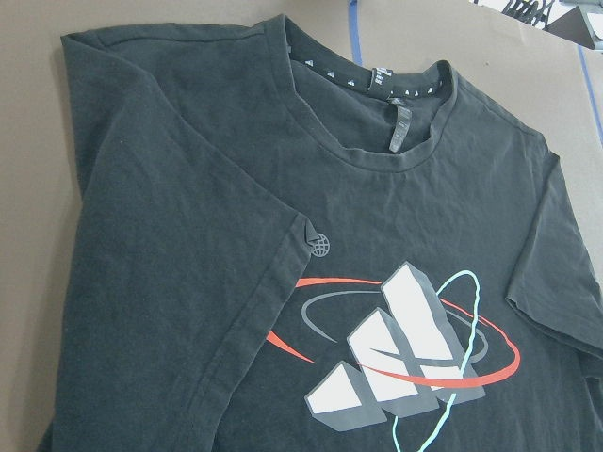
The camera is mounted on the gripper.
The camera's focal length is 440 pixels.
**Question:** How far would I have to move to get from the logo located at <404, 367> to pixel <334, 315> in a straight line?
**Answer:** It's about 0.072 metres.

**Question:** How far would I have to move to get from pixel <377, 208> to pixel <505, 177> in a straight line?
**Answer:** It's about 0.176 metres.

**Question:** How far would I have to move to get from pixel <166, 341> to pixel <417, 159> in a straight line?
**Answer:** It's about 0.259 metres.

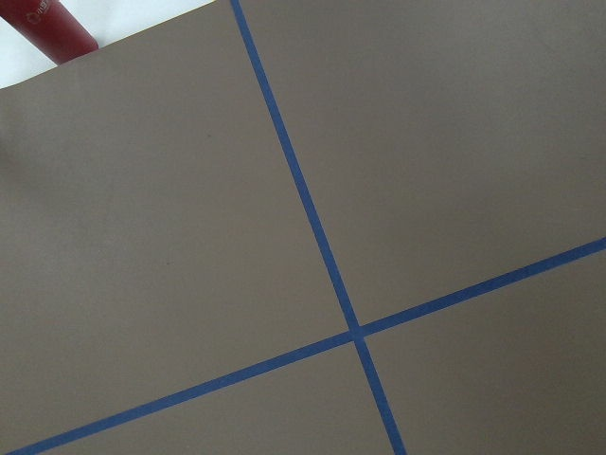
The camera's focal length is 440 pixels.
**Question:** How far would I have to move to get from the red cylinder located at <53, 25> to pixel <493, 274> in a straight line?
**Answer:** It's about 0.581 metres.

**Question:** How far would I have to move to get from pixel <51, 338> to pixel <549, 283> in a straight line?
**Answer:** It's about 0.484 metres.

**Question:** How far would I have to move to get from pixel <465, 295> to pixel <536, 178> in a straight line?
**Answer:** It's about 0.130 metres.

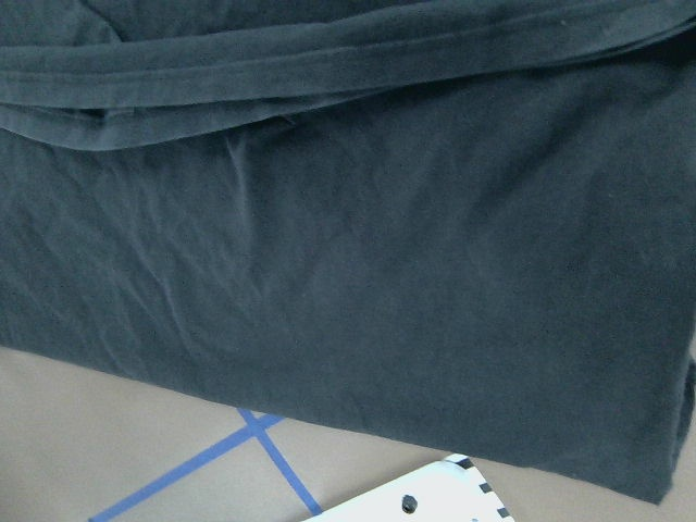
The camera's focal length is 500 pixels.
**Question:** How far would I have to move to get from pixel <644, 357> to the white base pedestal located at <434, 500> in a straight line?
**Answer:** It's about 0.164 metres.

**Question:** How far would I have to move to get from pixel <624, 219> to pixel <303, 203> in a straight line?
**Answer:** It's about 0.181 metres.

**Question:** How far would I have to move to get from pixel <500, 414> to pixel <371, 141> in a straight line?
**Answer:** It's about 0.181 metres.

